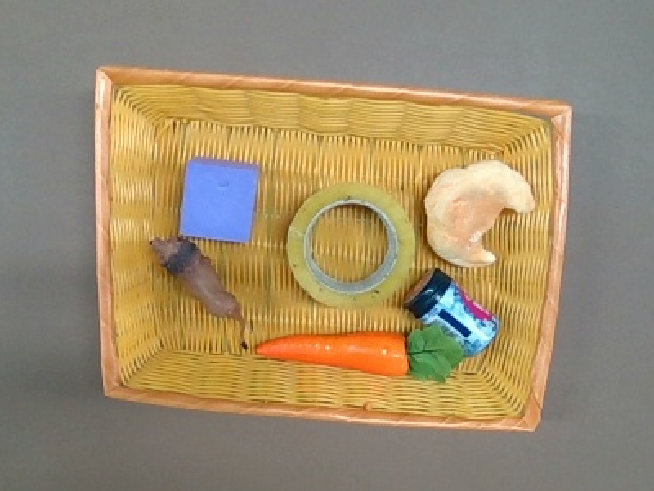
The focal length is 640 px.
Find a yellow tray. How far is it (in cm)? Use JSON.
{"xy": [313, 133], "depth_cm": 57.5}
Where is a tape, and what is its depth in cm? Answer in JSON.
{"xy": [389, 279], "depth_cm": 58.9}
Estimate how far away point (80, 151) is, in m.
0.589
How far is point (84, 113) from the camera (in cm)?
58.3
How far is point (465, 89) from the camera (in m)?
0.574
